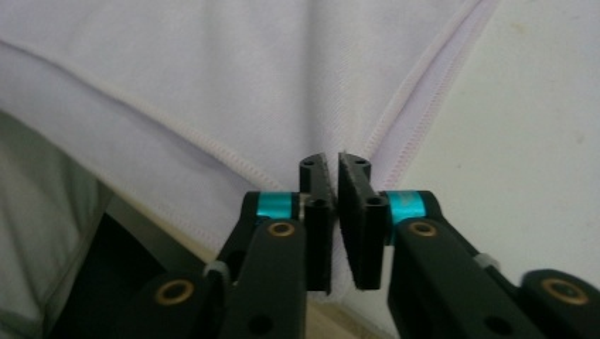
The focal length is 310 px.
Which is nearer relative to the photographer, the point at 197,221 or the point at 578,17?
the point at 197,221

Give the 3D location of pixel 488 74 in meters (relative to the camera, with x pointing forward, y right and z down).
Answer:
(0.168, 0.104, -0.052)

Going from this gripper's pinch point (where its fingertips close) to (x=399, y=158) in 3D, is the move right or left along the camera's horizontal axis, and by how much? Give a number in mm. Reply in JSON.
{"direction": "right", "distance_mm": 30}

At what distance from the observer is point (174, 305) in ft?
0.166

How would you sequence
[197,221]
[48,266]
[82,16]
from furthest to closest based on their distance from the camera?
[48,266]
[82,16]
[197,221]

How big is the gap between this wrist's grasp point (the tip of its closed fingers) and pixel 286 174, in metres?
0.016

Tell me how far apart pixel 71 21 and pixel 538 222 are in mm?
291

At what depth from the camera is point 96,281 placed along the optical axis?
0.311 meters

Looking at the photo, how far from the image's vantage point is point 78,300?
30.3cm

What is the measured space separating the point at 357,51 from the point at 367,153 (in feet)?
0.239

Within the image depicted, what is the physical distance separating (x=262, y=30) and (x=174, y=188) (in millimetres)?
109

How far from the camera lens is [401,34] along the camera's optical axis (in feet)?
0.581

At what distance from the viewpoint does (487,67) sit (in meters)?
0.171

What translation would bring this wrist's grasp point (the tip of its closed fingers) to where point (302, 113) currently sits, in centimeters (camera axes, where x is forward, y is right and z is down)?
(2.5, -0.8, -3.1)

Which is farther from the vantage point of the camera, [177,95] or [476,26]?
[476,26]

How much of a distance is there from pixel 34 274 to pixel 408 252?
37.4cm

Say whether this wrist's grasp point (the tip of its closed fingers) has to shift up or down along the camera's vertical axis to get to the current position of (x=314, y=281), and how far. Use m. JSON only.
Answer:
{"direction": "down", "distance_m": 0.022}

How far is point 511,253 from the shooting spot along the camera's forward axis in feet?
0.390

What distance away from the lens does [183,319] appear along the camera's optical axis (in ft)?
0.157

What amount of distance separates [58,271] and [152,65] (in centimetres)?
26.5

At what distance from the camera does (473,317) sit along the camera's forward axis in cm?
4.5

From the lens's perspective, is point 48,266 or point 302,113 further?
point 48,266

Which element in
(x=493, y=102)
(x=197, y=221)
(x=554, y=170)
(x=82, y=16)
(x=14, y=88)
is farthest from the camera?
(x=82, y=16)

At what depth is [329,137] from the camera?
0.121 meters

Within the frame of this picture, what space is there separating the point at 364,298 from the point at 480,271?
5.7 cm

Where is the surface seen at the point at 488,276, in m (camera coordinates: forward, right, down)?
(0.054, 0.033, 0.019)

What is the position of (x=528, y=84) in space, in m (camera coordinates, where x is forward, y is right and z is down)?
(0.163, 0.122, -0.045)
